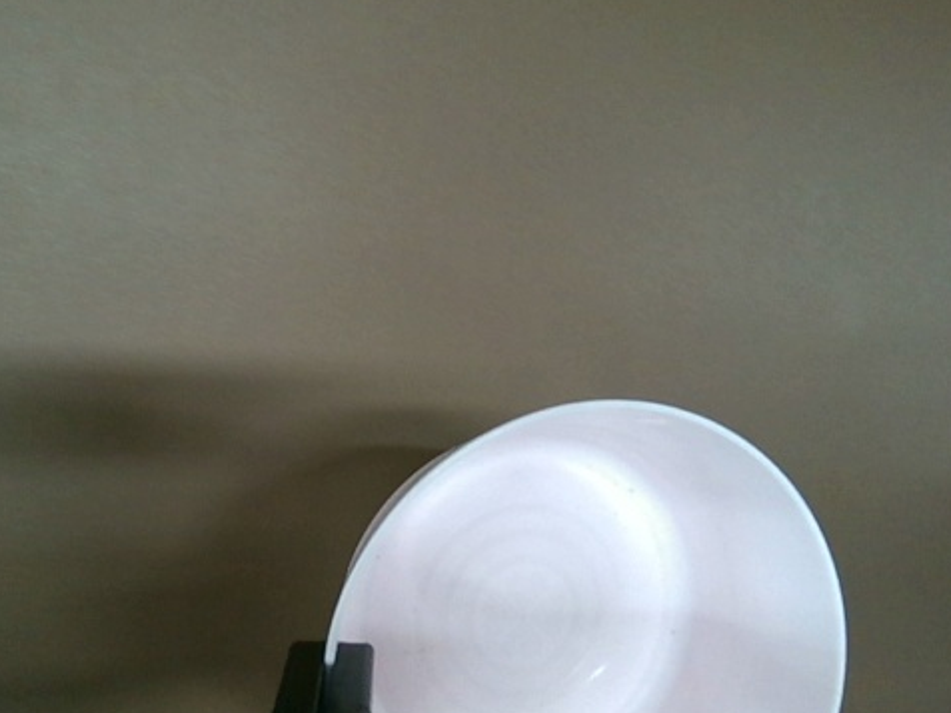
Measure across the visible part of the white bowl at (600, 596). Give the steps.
Physical span ≈ 10.7 cm
Edges: (374, 523), (842, 687)
Span in the image = sqrt((842 - 374)^2 + (687 - 523)^2) = 496 px
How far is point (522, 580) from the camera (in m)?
0.20
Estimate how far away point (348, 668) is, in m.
0.15
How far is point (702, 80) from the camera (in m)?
0.29
